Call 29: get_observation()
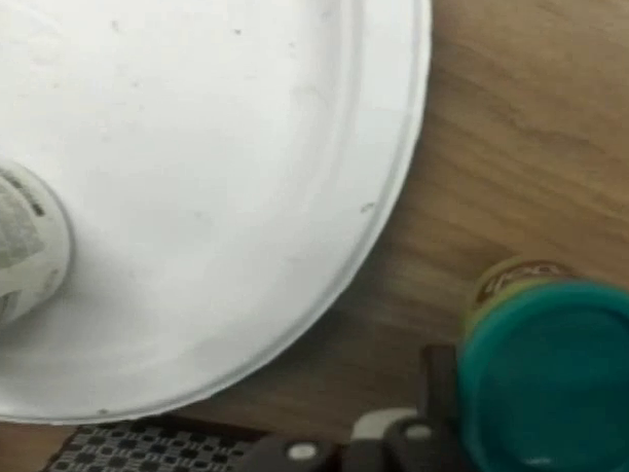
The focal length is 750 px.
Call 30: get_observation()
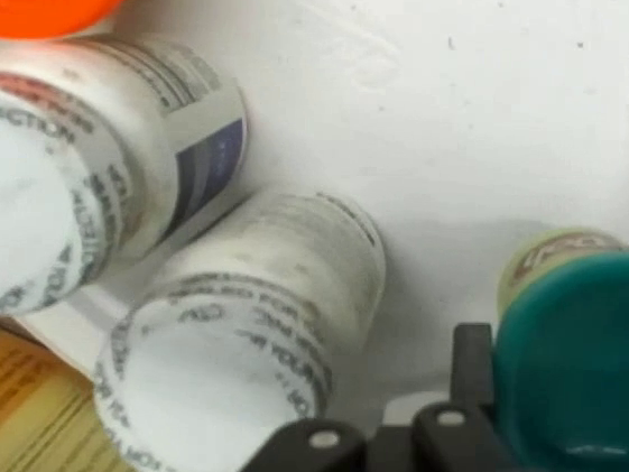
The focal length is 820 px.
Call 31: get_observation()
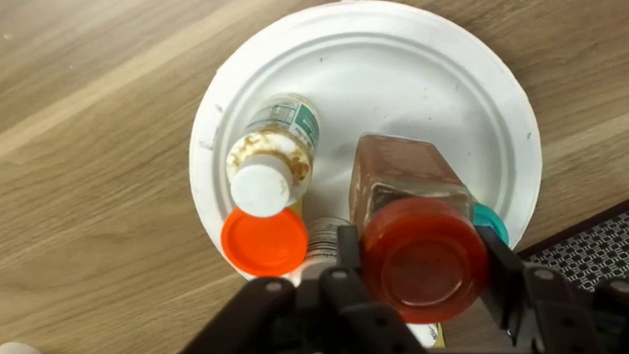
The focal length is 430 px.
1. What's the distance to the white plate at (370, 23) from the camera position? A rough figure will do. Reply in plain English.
The z-distance from the camera to the white plate at (370, 23) is 23 centimeters.
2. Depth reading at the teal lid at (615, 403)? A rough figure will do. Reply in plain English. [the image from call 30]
Seen from the camera, the teal lid at (615, 403) lies at a depth of 15 centimeters.
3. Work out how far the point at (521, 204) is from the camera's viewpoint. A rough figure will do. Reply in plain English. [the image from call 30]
From the lens, the point at (521, 204) is about 21 centimeters away.
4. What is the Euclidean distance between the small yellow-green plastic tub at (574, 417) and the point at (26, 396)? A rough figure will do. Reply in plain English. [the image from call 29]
The direct distance between the small yellow-green plastic tub at (574, 417) and the point at (26, 396) works out to 16 centimeters.
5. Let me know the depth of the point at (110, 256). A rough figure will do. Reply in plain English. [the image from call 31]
The distance from the camera to the point at (110, 256) is 34 centimeters.
